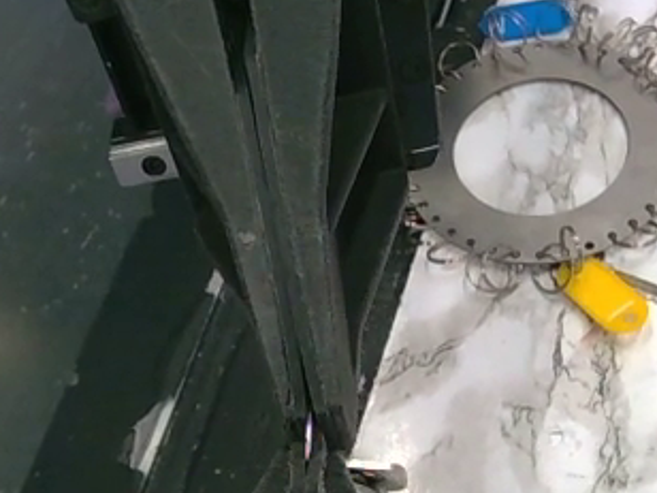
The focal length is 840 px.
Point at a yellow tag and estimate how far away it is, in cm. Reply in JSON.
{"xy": [591, 287], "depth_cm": 37.5}
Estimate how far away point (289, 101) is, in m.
0.141
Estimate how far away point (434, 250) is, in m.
0.409
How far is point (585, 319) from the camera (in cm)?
38.0
